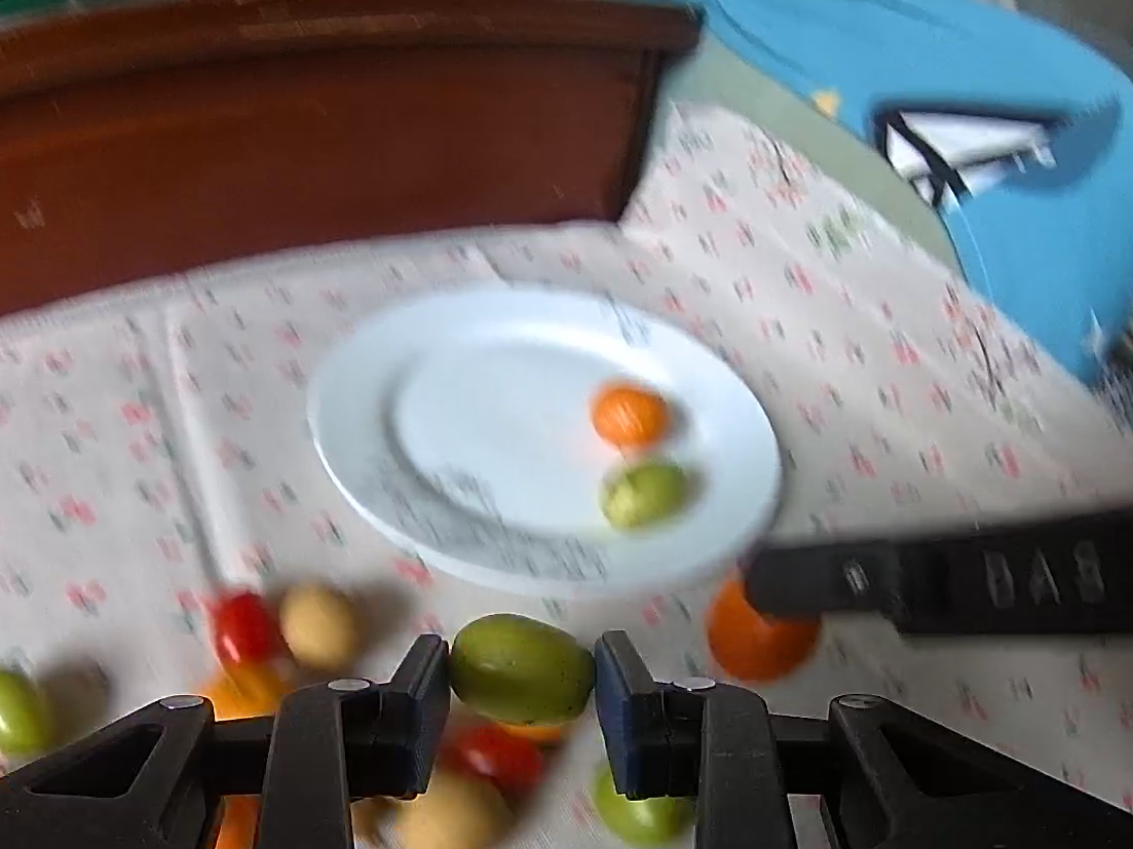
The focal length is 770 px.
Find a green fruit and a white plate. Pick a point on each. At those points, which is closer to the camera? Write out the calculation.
Green fruit: pixel (524, 672), depth: about 13.8 cm
White plate: pixel (450, 413), depth: about 33.8 cm
Depths: 13.8 < 33.8
Closer to the camera: green fruit
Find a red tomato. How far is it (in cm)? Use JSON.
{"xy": [484, 746], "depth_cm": 21.1}
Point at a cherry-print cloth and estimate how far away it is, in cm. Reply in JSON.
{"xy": [39, 492], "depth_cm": 27.2}
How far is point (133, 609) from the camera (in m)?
0.242
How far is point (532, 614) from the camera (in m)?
0.268
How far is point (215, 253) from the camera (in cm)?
38.5
